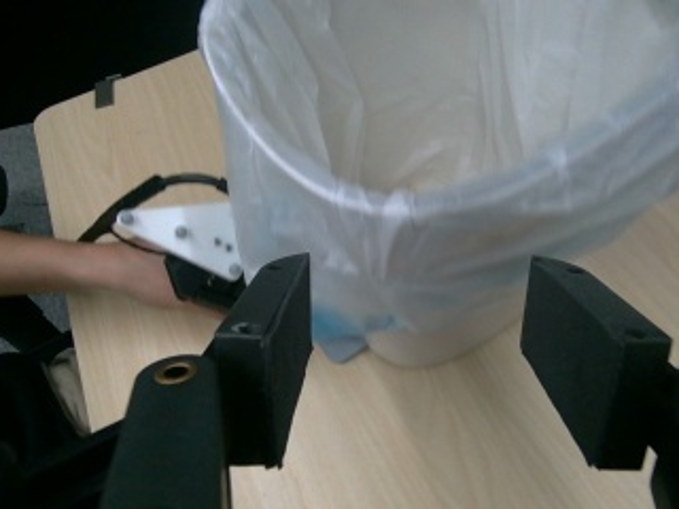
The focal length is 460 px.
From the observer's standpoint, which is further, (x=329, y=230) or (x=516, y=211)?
(x=329, y=230)

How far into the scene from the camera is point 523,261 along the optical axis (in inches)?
7.37

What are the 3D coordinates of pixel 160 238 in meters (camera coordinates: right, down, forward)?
(-0.098, -0.009, 0.261)

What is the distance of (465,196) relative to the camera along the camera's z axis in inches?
5.80

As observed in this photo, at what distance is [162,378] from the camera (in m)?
0.068

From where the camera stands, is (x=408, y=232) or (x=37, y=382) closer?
(x=408, y=232)

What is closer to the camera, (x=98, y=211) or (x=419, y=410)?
(x=419, y=410)

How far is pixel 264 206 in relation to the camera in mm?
183

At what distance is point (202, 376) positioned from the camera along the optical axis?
6.7cm

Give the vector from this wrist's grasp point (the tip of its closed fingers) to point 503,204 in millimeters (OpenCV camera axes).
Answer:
(38, -25, 38)

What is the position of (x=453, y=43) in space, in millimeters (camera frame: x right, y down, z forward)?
(78, -145, 312)

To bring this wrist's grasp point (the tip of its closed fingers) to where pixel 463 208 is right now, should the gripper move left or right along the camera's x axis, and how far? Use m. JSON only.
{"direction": "right", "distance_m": 0.024}

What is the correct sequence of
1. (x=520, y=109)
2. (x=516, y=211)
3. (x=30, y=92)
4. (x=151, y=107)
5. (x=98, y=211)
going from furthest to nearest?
(x=30, y=92)
(x=151, y=107)
(x=98, y=211)
(x=520, y=109)
(x=516, y=211)

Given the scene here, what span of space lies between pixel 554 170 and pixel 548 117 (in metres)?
0.160

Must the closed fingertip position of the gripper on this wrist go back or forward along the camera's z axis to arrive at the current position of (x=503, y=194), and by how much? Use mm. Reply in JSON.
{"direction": "forward", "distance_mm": 36}

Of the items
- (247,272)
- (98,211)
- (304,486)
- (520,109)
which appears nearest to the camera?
(247,272)

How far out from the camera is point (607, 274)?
377mm

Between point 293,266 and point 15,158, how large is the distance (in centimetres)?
179.3

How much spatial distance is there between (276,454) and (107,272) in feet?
1.052

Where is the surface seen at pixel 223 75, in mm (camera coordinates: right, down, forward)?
(-47, -74, 193)

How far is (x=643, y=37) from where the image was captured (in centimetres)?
21.3

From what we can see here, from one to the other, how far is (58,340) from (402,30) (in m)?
0.574

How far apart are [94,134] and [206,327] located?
0.960 ft

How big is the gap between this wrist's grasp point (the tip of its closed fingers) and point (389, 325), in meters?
0.116

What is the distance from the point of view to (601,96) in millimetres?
242

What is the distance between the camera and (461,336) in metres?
0.332

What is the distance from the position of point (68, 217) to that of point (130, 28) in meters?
0.941
